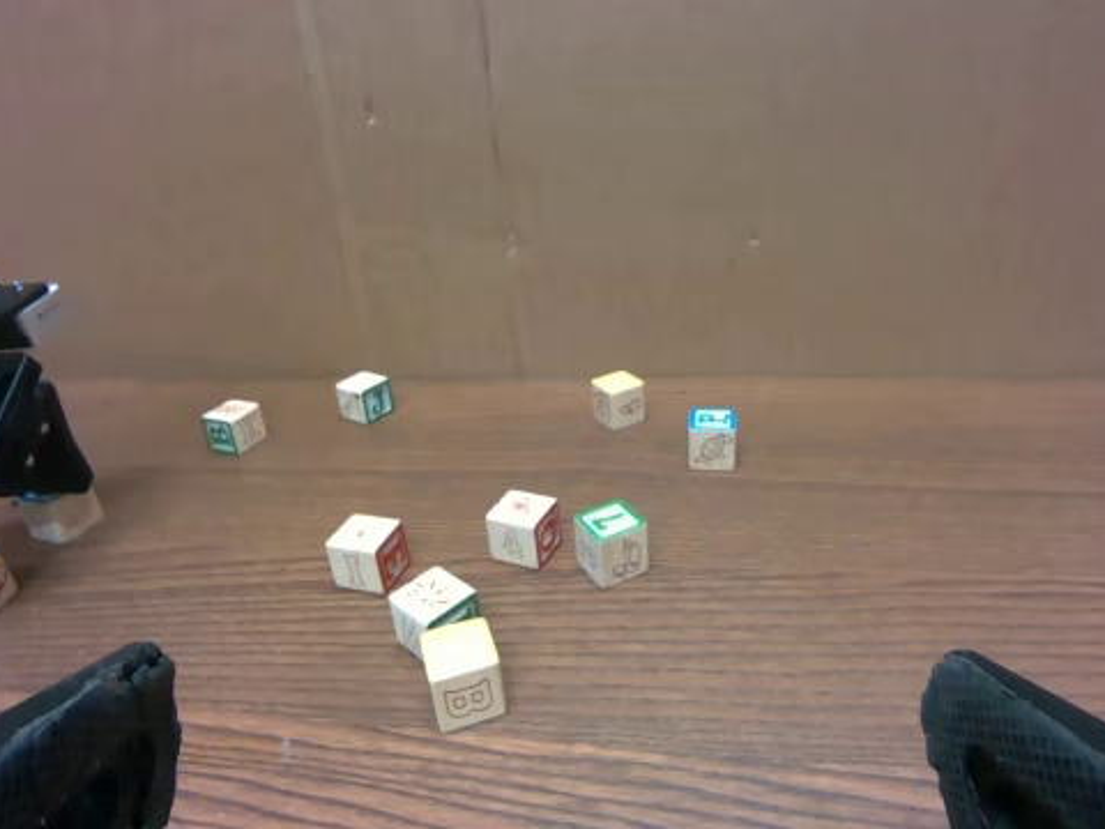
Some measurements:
Operator: Set the gripper width for the pale yellow cube at pixel [461, 652]: how wide is it? Reply in plain English.
Robot: About 3.0 centimetres.
Operator: What's the spatial distance between the pale yellow cube at pixel [461, 652] and the blue-faced cube at pixel [710, 422]? Reply in plain English.
Robot: Somewhere around 23.6 centimetres.
